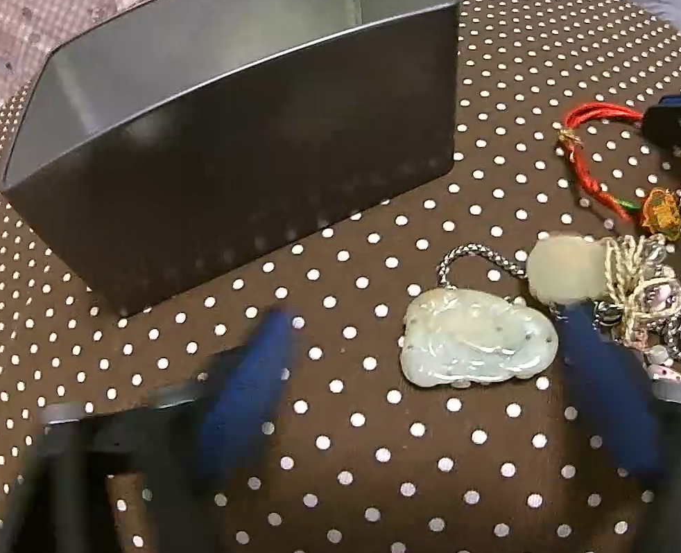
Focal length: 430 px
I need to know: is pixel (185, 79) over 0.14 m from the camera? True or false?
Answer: True
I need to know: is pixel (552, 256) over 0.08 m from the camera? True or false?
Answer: True
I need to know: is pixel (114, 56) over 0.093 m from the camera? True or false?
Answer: True
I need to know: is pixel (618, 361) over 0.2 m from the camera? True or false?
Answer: False
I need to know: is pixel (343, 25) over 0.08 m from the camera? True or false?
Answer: True
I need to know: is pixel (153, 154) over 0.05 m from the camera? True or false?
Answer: True
